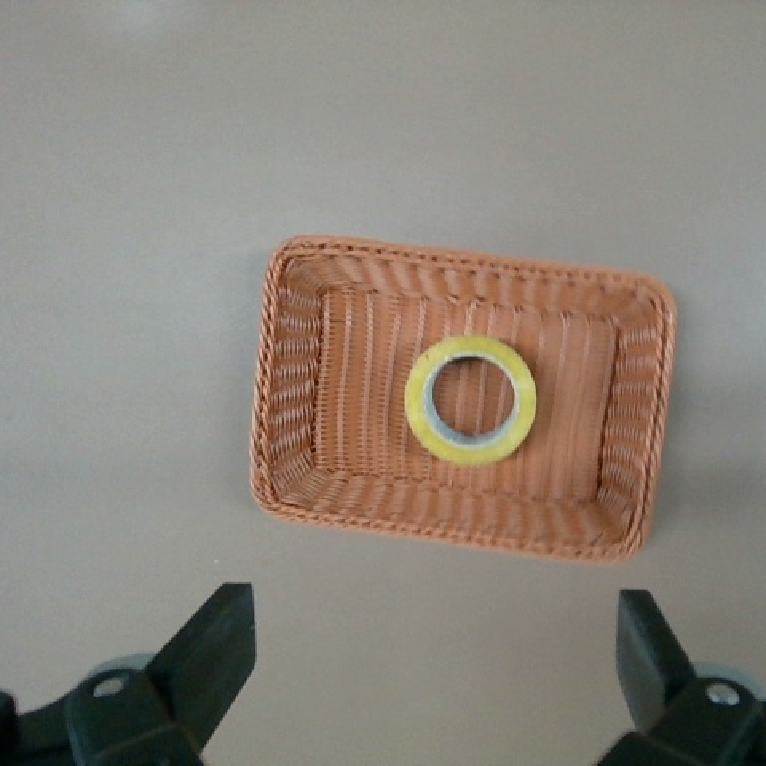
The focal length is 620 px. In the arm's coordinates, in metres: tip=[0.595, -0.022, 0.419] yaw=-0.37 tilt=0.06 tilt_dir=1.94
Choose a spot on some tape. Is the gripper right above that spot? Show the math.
Tape: at (450, 446)
Spot straight below the gripper: (482, 444)
Offset right in the picture ≈ -0.027 m
Offset up in the picture ≈ -0.002 m
Picture right, in the arm's axes = (cos(yaw), sin(yaw)) = (cos(-0.37), sin(-0.37)) = (0.932, -0.362)
Picture up, in the arm's axes = (-sin(yaw), cos(yaw)) = (0.362, 0.932)
Move = offset right × picture right + offset up × picture up = -0.027 × (0.932, -0.362) + (-0.002) × (0.362, 0.932) = (-0.026, 0.008) m
Target = tip + move = (0.595, -0.022) + (-0.026, 0.008) = (0.569, -0.014) m
Distance to move = √((-0.026)² + 0.008²) = 0.027 m
Lined up (within 0.02 m)? 0.027 ≥ 0.02, so no
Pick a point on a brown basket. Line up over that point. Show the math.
Brown basket: at (351, 310)
Spot straight below the gripper: (482, 444)
Offset right in the picture ≈ -0.120 m
Offset up in the picture ≈ 0.120 m
Picture right, in the arm's axes = (cos(yaw), sin(yaw)) = (cos(-0.37), sin(-0.37)) = (0.932, -0.362)
Picture up, in the arm's axes = (-sin(yaw), cos(yaw)) = (0.362, 0.932)
Move = offset right × picture right + offset up × picture up = -0.120 × (0.932, -0.362) + 0.120 × (0.362, 0.932) = (-0.068, 0.155) m
Target = tip + move = (0.595, -0.022) + (-0.068, 0.155) = (0.527, 0.133) m
Distance to move = √((-0.068)² + 0.155²) = 0.169 m
Lined up before moving (within 0.02 m)? 0.169 ≥ 0.02, so no
